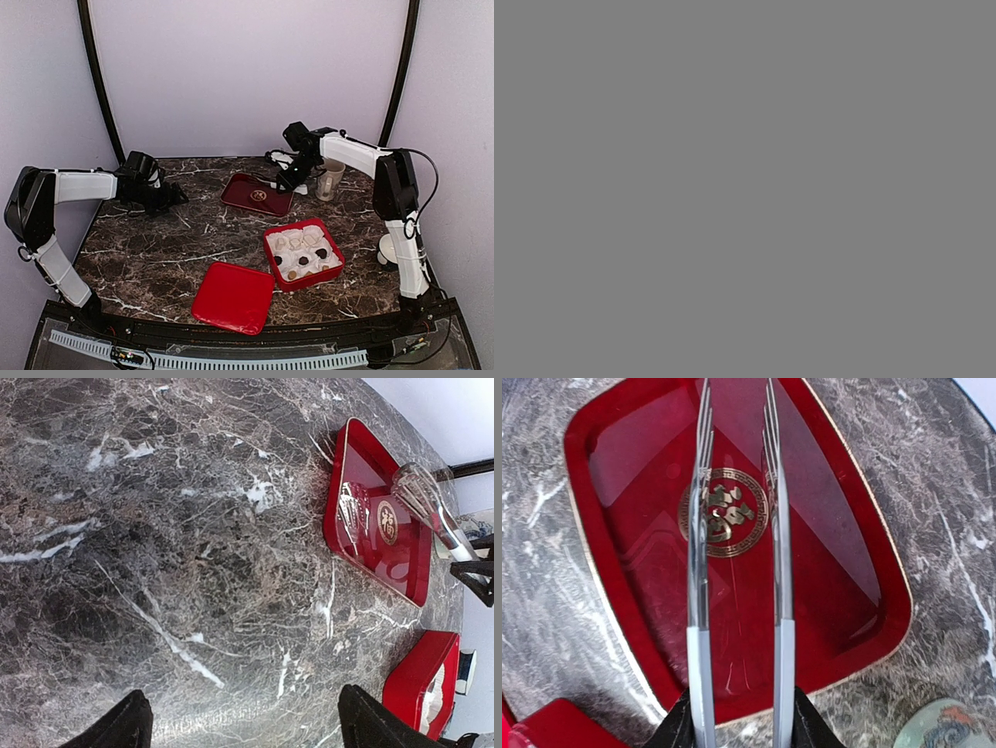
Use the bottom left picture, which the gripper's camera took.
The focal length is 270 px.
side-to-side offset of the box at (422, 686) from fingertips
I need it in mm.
About 216 mm to the right.
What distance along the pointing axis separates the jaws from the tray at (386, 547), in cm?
The tray at (386, 547) is 20.7 cm ahead.
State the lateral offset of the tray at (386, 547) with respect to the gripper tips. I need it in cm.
17.2 cm to the right or so.
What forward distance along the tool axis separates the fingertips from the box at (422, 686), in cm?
That'd be 10.2 cm.
